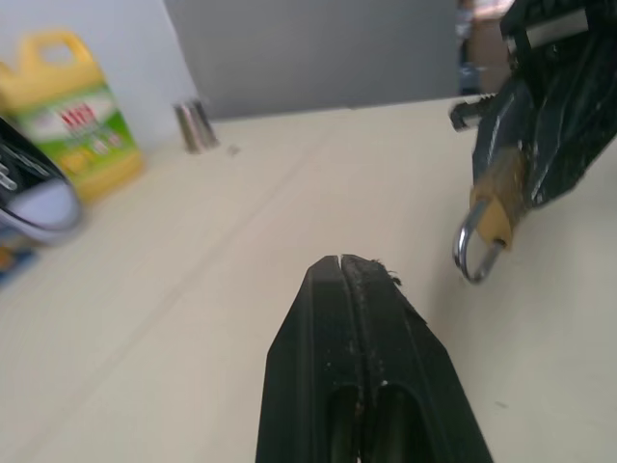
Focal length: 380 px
(1) which is nearer, the spot at column 201, row 91 or the spot at column 505, row 232
Solution: the spot at column 505, row 232
(2) Give me the depth of the spot at column 84, row 214. [centimetres]
Solution: roughly 53.4 centimeters
(3) Find the depth of the spot at column 24, row 43. [centimetres]
Solution: roughly 47.6 centimeters
(4) what is distance between the spot at column 201, row 91 and the spot at column 84, row 214
[centimetres]
Solution: roughly 37.4 centimeters
(5) How far is the spot at column 90, row 128 from where the picture was taken? [centimetres]
Solution: roughly 52.3 centimeters
(6) Please report the distance between the lens and the spot at column 107, row 189. [centimetres]
Solution: roughly 56.1 centimeters
